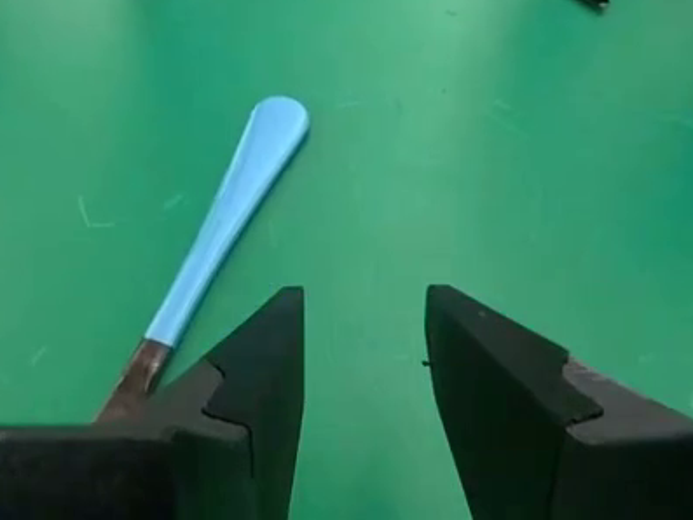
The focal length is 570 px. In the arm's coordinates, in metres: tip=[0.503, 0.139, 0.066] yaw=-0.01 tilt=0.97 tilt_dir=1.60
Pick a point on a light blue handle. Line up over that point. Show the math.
Light blue handle: at (278, 124)
Where the gripper would land: (361, 400)
Gap right in the image ≈ -0.026 m
Gap up in the image ≈ 0.097 m
Image right, in the arm's axes = (cos(yaw), sin(yaw)) = (cos(-0.01), sin(-0.01)) = (1.000, -0.010)
Image up, in the arm's axes = (-sin(yaw), cos(yaw)) = (0.010, 1.000)
Move = gap right × image right + gap up × image up = -0.026 × (1.000, -0.010) + 0.097 × (0.010, 1.000) = (-0.025, 0.097) m
Target = tip + move = (0.503, 0.139) + (-0.025, 0.097) = (0.478, 0.236) m
Distance to move = √((-0.025)² + 0.097²) = 0.100 m
Lined up before moving (within 0.02 m)? 0.100 ≥ 0.02, so no
